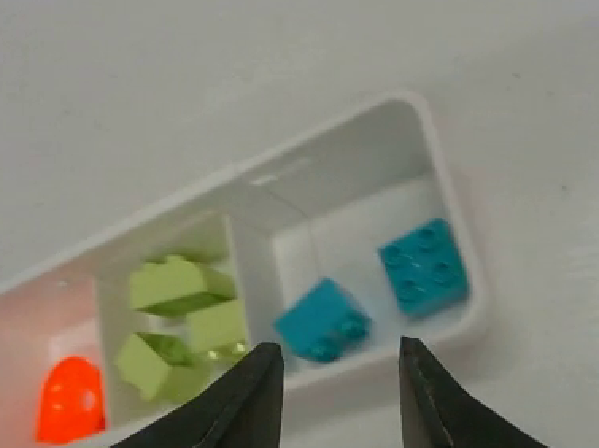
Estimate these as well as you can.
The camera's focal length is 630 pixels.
Question: If a plan requires the orange round lego near (x=70, y=415) to be left of the gripper in the camera view, is that requirement met?
Answer: Yes

Question: If air were blown at the orange round lego near (x=70, y=415) from the outside inward toward the photo's middle, which way would the orange round lego near (x=70, y=415) be pushed, right or left?
Answer: Right

